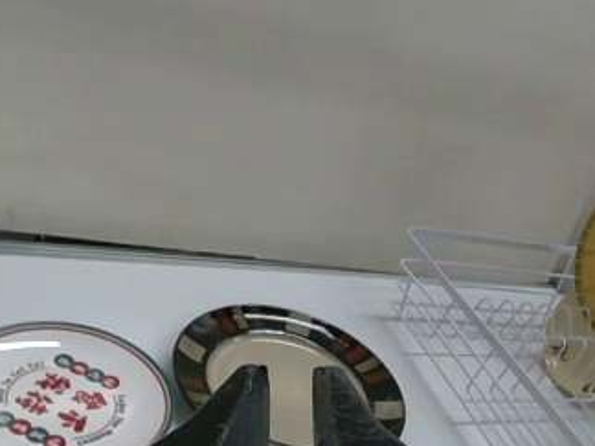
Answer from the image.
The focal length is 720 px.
> What's the distance to the spot at pixel (8, 114) from the camera position in cm? Answer in a sentence.
In this image, the depth of the spot at pixel (8, 114) is roughly 71 centimetres.
> Depth to the spot at pixel (133, 186), please. (in cm) Answer in a sentence.
Along the camera's viewing axis, the spot at pixel (133, 186) is 80 centimetres out.
> The spot at pixel (360, 333) or the spot at pixel (76, 22): which one is farther away from the camera? Answer in a sentence.
Of the spot at pixel (360, 333) and the spot at pixel (76, 22), the more distant from the viewpoint is the spot at pixel (360, 333).
> How much distance lies between the spot at pixel (76, 22) and the spot at pixel (450, 156), point to point in cm? Answer in a sentence.
The 3D distance between the spot at pixel (76, 22) and the spot at pixel (450, 156) comes to 48 centimetres.
> Say how far the spot at pixel (147, 208) is from the spot at pixel (133, 186). (in cm) Answer in a sentence.
The spot at pixel (133, 186) lies at a distance from the spot at pixel (147, 208) of about 3 centimetres.
> Report the point-to-point distance between the spot at pixel (360, 333) and the spot at pixel (68, 206). (in cm) Answer in a sentence.
The distance from the spot at pixel (360, 333) to the spot at pixel (68, 206) is 35 centimetres.
